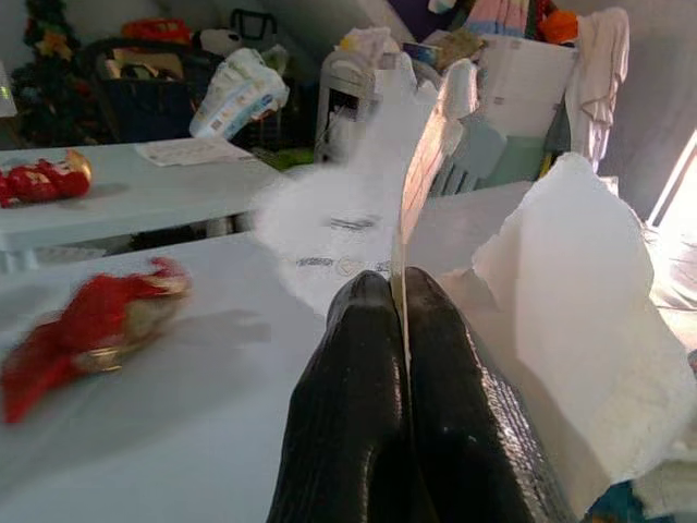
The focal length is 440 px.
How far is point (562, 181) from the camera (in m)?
0.12
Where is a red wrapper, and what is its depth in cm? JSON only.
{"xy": [114, 315], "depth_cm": 19.7}
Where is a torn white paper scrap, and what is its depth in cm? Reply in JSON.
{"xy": [574, 331], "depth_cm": 9.5}
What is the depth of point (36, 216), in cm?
89.0
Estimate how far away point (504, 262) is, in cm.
11.5
